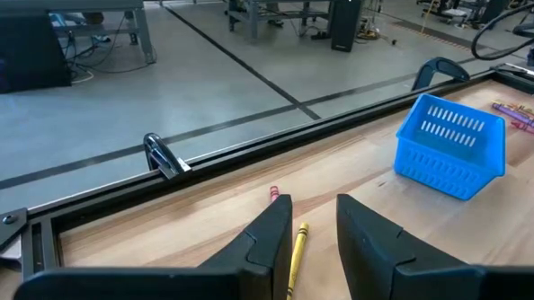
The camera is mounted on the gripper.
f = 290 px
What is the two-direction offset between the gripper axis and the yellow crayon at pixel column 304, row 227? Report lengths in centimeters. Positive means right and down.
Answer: (0.4, 10.4)
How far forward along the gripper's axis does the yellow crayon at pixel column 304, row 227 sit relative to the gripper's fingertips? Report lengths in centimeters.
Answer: 14.6
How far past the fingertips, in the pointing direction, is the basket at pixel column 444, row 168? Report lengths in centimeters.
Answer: 20.5
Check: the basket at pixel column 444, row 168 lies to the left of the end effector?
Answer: No.
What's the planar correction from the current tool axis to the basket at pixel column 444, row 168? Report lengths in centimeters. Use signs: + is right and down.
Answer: (16.2, 6.5)
